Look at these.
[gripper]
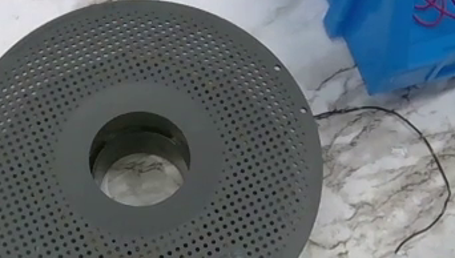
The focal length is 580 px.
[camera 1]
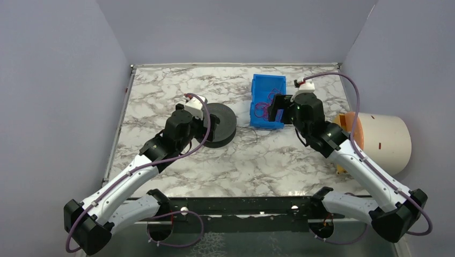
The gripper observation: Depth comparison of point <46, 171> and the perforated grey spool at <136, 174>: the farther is the perforated grey spool at <136, 174>.
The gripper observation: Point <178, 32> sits 34.4 centimeters from the camera.
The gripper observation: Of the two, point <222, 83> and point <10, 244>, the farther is point <222, 83>.
